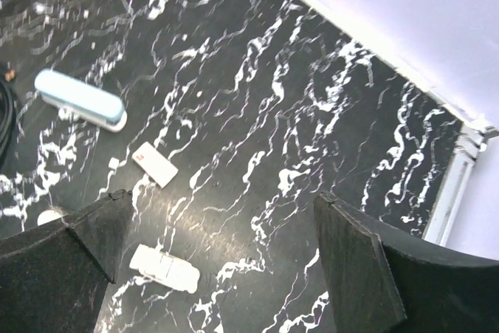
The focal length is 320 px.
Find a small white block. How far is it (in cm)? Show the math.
Location: (164, 268)
Opposite edges: (132, 255), (197, 282)
Apparent span = √((197 - 132)² + (282 - 255)²) = 70 px
Actual span ≈ 8.3 cm
Distance = focal length × actual span / apparent span = 320 × 8.3 / 70 = 37.9 cm
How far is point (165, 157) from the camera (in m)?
0.422
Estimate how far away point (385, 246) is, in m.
0.079
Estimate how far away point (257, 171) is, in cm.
45.1
